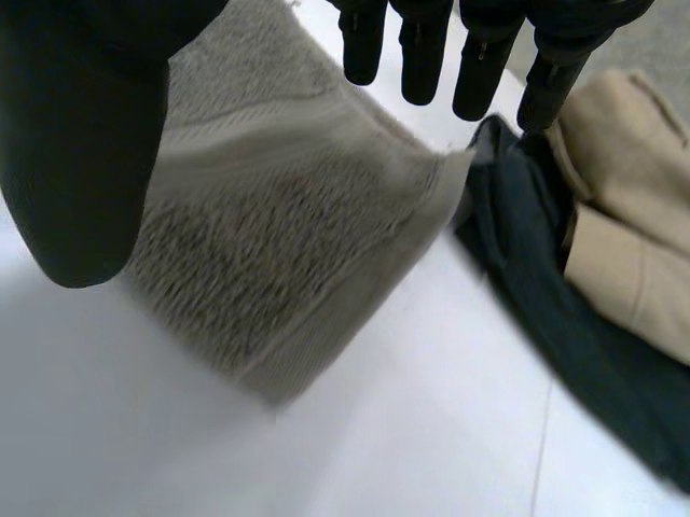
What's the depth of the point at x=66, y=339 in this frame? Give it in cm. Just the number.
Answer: 11.7
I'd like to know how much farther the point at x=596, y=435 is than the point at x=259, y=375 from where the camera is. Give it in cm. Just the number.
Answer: 8.9
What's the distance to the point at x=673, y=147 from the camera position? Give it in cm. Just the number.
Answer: 20.1
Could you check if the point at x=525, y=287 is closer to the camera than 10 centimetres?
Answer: No.
